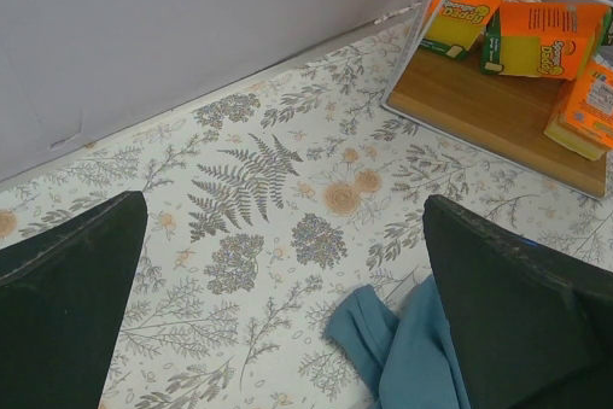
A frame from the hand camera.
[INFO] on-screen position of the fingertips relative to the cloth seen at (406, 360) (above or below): above
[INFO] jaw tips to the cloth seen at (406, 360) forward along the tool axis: 3.2 cm
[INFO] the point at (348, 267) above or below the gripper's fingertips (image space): below
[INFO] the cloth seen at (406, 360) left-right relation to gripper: right
